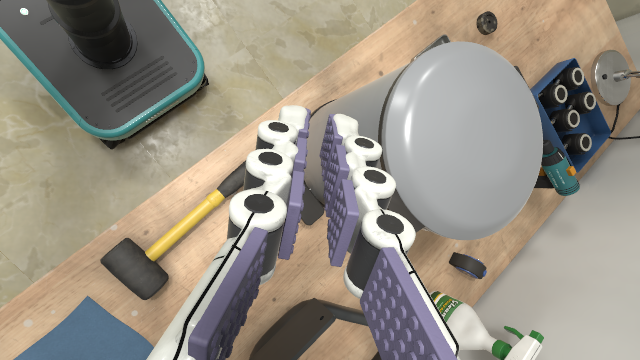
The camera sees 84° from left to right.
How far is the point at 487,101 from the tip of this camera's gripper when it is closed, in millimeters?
343

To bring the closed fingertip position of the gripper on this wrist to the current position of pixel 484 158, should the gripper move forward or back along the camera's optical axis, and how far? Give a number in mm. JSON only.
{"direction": "forward", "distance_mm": 266}

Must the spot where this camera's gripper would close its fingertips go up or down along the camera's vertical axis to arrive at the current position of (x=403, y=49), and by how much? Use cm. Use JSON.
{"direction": "up", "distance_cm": 29.3}

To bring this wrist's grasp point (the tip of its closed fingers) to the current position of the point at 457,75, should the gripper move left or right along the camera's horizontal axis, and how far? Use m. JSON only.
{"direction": "right", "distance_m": 0.161}

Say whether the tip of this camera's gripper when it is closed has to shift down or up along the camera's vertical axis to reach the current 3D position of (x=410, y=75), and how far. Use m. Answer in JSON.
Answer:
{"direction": "up", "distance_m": 0.108}

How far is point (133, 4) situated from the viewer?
3.928 feet

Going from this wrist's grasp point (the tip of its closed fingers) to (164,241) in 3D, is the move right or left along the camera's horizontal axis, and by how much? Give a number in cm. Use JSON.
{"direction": "left", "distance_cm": 26.9}

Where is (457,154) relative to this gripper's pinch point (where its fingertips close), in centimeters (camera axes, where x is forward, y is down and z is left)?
(25.4, -1.7, -15.8)

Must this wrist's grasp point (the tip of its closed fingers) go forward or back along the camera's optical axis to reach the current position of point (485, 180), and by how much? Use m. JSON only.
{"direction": "forward", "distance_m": 0.269}

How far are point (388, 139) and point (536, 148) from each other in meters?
0.211

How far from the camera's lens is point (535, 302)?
2.684 feet

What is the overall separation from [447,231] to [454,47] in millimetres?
222

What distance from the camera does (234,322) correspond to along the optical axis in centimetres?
7.5

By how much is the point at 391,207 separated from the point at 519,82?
236 mm

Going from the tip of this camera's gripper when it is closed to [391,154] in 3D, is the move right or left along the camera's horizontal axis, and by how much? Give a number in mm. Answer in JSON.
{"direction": "right", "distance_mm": 83}

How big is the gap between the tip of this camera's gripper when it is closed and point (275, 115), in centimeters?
59.2

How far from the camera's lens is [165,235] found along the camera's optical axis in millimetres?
622

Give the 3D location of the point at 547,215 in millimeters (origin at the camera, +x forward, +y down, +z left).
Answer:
(1008, 101, -645)

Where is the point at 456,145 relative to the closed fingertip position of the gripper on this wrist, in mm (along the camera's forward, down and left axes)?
(253, -27, -156)

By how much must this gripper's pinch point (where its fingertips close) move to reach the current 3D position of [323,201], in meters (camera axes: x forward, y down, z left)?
(0.559, 0.055, -0.009)
